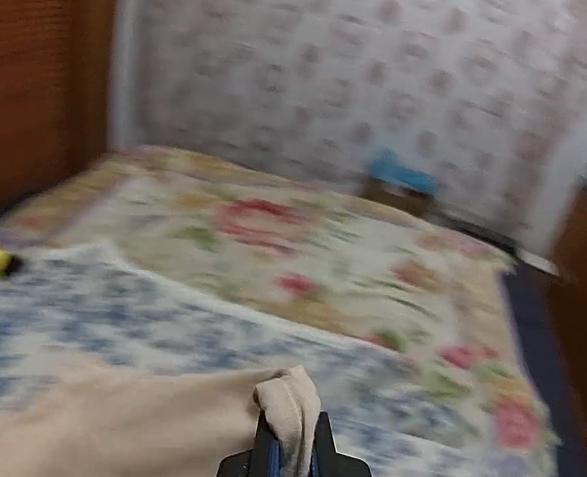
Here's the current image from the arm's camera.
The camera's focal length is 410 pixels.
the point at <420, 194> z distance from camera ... 174.7 cm
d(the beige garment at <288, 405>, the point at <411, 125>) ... 191.9 cm
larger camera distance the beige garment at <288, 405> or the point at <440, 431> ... the point at <440, 431>
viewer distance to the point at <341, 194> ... 140.5 cm
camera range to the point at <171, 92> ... 204.1 cm
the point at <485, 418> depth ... 62.4 cm
